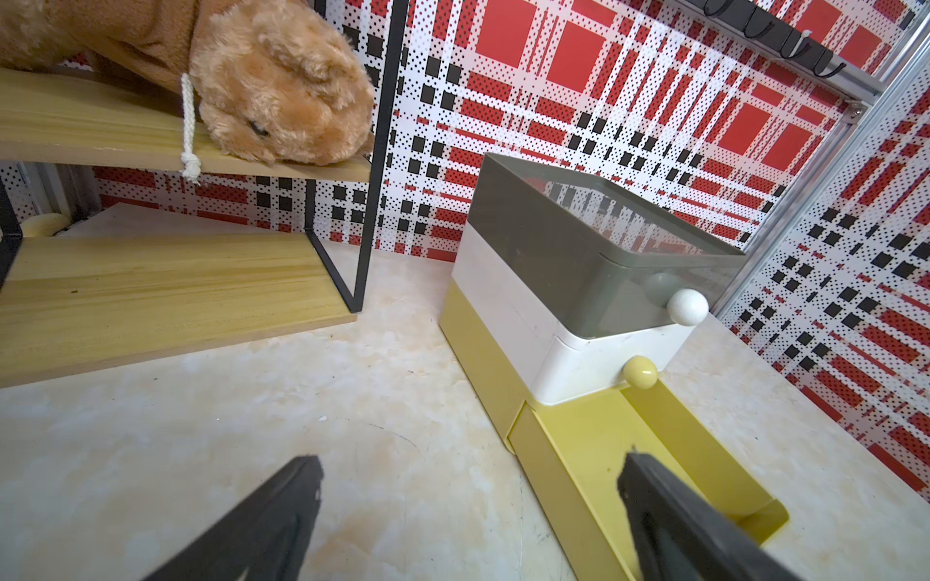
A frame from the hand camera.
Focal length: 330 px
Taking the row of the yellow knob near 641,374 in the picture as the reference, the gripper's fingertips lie below it.
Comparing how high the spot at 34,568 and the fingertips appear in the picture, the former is lower.
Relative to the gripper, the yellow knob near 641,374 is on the right.
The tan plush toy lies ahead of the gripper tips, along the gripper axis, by 18.4 cm.
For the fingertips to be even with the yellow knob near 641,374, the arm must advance 16.7 cm.
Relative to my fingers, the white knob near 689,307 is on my right.
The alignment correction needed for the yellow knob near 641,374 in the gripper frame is 15.4 cm to the right and 11.0 cm down.
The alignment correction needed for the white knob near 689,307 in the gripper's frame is 17.2 cm to the right and 4.1 cm down.
